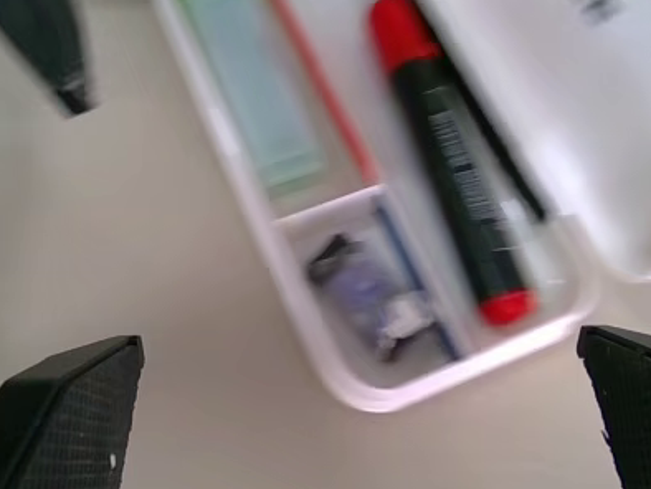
Q1. For this image, determine the depth of the red marker at (450, 156). Answer in centimetres. Answer in a sentence.
A1. Relative to the camera, the red marker at (450, 156) sits at a depth of 21.1 cm.

Q2. At what distance from the camera does the spot at pixel (633, 268) appear? Answer in centimetres. Tell me briefly.
A2. The depth of the spot at pixel (633, 268) is 19.5 cm.

Q3. How far back from the lens is the spot at pixel (483, 194)? Answer in centimetres. Answer in a sentence.
A3. The camera is separated from the spot at pixel (483, 194) by 20.7 cm.

Q4. Distance from camera: which is greater, the spot at pixel (385, 144) or the spot at pixel (35, 451)? Answer in a sentence.
A4. In terms of distance to the camera, between the spot at pixel (385, 144) and the spot at pixel (35, 451) the larger belongs to the spot at pixel (385, 144).

Q5. Tell me the distance from the viewpoint to the spot at pixel (248, 103). Answer in centimetres. Answer in a sentence.
A5. The distance from the camera to the spot at pixel (248, 103) is 22.3 cm.

